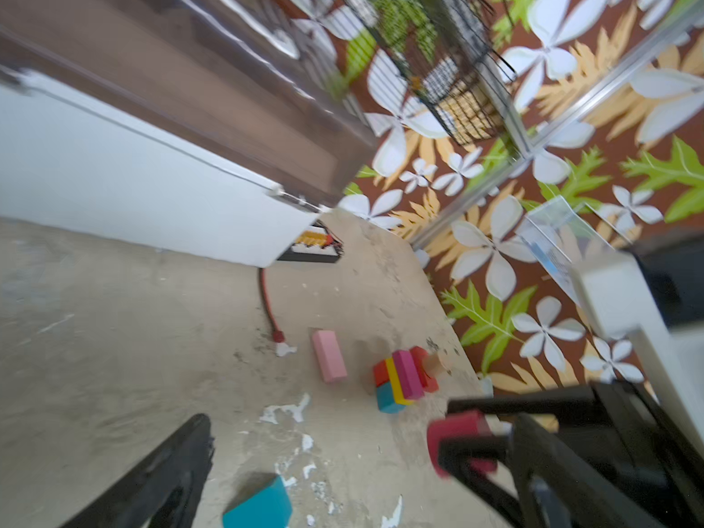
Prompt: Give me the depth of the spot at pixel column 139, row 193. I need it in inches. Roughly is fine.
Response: The spot at pixel column 139, row 193 sits about 10 in away.

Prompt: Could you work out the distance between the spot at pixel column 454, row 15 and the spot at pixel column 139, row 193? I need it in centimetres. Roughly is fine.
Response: ~49 cm

